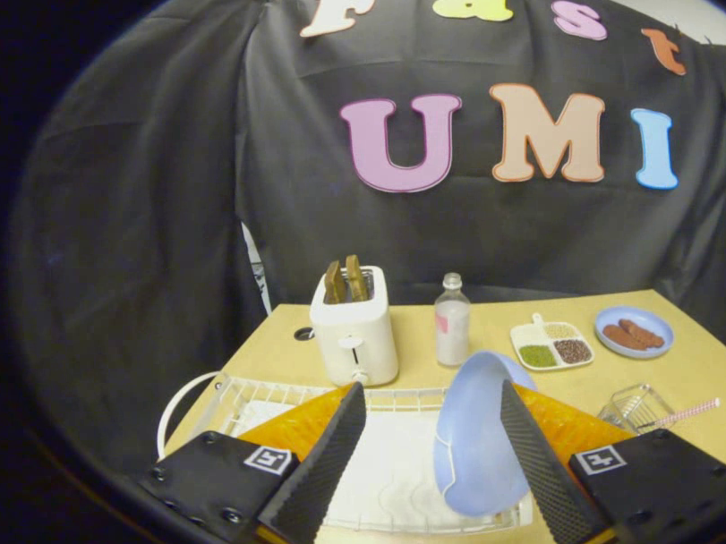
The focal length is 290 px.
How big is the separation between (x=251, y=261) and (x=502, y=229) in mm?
792

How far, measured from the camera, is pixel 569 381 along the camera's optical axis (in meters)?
0.390

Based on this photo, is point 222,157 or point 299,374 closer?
point 299,374

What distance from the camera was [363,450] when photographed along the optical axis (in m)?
0.338

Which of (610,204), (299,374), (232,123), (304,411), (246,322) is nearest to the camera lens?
(304,411)

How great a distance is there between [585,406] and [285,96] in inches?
42.97

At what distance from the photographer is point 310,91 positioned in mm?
675

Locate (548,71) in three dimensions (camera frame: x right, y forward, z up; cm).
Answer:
(45.5, 50.6, 66.7)

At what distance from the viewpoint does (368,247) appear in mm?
869

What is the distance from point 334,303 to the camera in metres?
0.496

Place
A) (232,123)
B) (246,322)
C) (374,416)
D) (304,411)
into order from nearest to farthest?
(304,411), (374,416), (232,123), (246,322)

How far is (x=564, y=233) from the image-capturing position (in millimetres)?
709

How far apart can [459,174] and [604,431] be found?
0.774m

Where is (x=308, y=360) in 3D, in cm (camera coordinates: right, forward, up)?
(-12.5, 59.4, -21.0)

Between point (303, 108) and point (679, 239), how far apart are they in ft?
4.247

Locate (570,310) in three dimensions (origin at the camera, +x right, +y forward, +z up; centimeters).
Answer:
(51.4, 59.7, -11.4)

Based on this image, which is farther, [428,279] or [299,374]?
[428,279]

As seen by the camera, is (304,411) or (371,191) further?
(371,191)

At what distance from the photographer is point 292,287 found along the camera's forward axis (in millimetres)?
979

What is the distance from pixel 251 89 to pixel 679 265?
1.577 m

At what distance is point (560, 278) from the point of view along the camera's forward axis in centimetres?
76.4

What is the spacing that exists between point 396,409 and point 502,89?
0.886 m

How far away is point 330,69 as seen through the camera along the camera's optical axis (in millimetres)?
636
